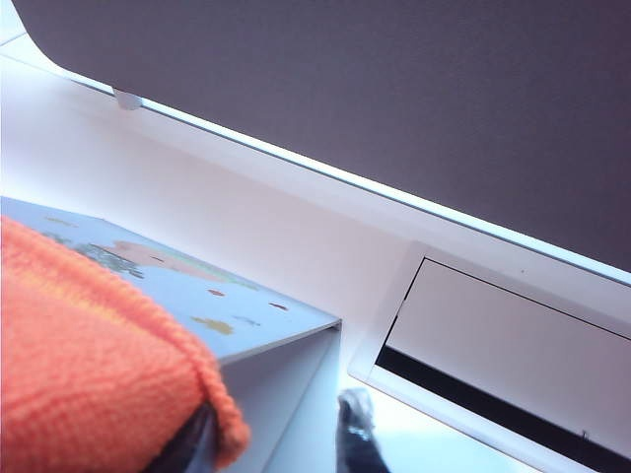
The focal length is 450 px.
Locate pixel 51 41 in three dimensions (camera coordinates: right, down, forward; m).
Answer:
(-0.248, -0.178, 0.413)

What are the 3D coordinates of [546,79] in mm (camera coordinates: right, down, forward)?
(119, -83, 239)

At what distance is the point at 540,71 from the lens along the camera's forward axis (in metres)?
0.237

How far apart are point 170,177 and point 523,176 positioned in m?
0.272

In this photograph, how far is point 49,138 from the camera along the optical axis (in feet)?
1.327

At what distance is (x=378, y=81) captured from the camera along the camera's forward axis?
286mm

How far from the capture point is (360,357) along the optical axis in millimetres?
280

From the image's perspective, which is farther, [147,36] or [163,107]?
[163,107]

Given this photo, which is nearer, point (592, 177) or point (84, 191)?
point (592, 177)

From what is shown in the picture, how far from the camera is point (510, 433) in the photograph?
0.253m

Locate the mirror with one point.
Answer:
(228, 310)

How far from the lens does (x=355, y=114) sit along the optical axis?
1.027ft

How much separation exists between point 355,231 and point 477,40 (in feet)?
0.513

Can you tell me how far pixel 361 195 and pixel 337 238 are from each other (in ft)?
0.167

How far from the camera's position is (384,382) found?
0.885 feet

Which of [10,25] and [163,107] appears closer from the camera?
[163,107]

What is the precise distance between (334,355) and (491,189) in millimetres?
153

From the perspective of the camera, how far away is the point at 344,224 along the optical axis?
35.0 centimetres
